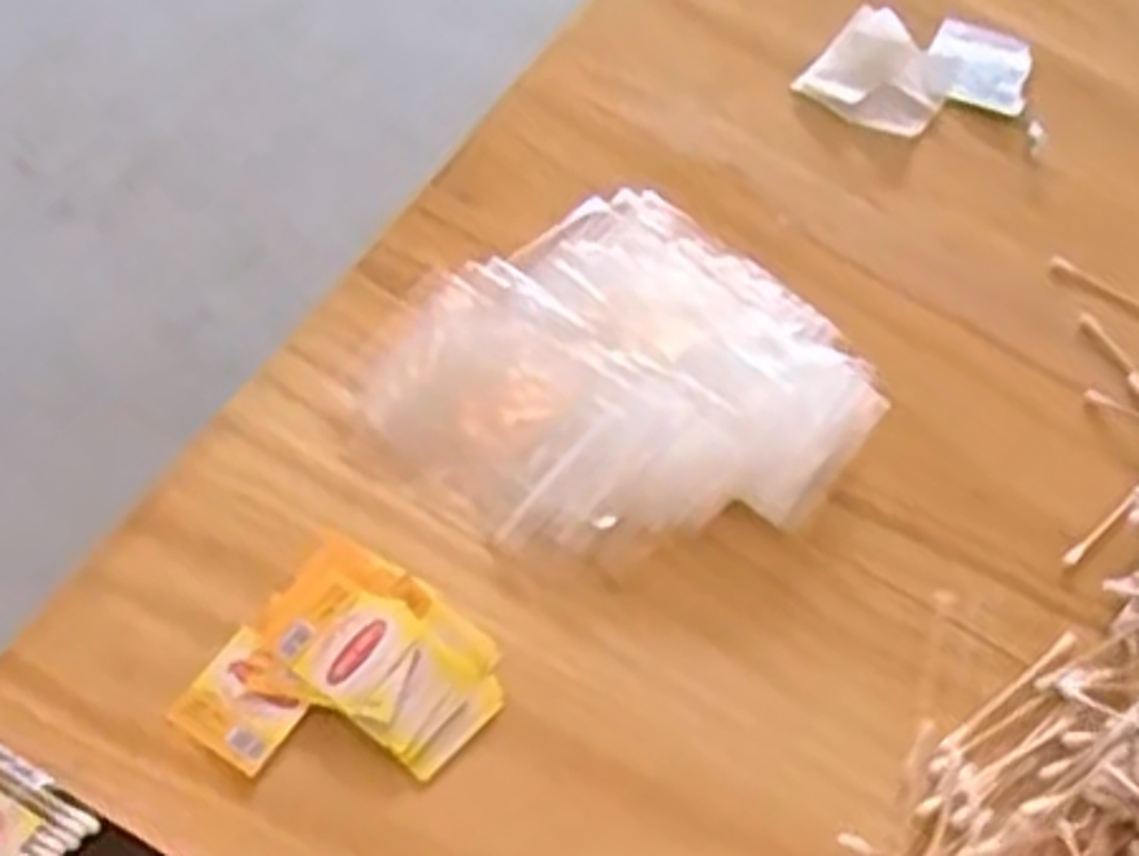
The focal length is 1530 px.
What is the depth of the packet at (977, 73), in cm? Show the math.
Edge pixels: (927, 48), (1027, 79)
Real span ≈ 4.9 cm
Span in pixels = sqrt((1027 - 927)^2 + (79 - 48)^2) = 105 px
Distance from the camera = focal length * real span / span in pixels = 1530 * 4.9 / 105 = 71.4 cm
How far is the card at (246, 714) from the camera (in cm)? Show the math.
Edge pixels: (254, 629), (177, 726)
Real span ≈ 4.3 cm
Span in pixels = sqrt((254 - 177)^2 + (726 - 629)^2) = 124 px
Distance from the camera = focal length * real span / span in pixels = 1530 * 4.3 / 124 = 53.1 cm
